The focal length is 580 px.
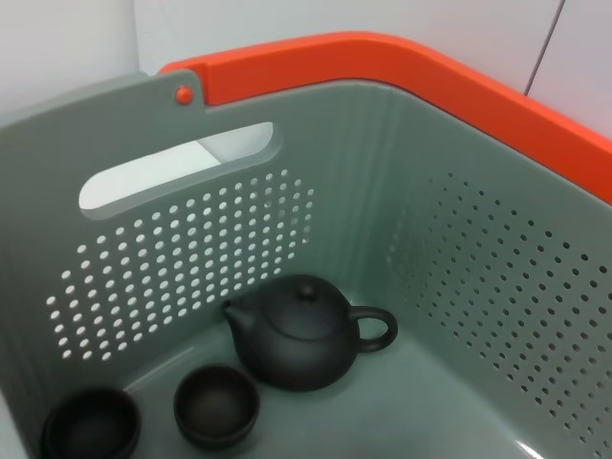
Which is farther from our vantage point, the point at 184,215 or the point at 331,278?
the point at 331,278

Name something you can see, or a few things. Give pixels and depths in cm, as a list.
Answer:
- teapot [295, 335]: 34.1 cm

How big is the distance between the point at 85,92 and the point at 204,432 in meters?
0.195

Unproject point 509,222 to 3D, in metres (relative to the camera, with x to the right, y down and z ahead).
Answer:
(0.105, -0.005, 0.311)

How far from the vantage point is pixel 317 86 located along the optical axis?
31.8cm

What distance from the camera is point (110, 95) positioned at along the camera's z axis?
0.819 feet

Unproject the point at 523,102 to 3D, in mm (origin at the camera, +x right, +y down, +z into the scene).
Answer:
(102, -62, 281)

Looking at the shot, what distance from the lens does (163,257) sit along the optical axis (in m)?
0.323

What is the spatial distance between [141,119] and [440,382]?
25.5 cm

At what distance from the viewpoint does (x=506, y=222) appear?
31.3 cm

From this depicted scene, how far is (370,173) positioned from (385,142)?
2.5 cm

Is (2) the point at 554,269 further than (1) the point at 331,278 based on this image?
No

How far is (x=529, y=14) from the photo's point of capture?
0.281 m

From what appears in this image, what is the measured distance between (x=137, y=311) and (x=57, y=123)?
130mm

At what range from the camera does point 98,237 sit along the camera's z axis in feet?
0.935

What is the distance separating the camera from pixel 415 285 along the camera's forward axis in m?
0.385

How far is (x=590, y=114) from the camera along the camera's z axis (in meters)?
0.278
